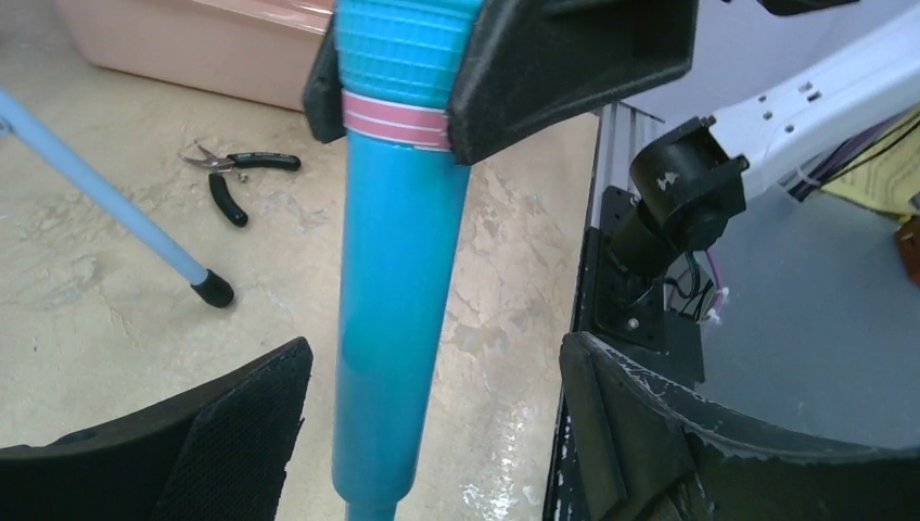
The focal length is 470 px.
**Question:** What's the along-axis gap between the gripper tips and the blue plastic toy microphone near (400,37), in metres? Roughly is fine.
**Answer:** about 0.02 metres

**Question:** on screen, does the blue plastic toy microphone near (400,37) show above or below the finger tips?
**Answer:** above

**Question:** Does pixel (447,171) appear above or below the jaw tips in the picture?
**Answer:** above

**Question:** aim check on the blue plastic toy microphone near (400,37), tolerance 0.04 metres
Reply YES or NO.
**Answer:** NO

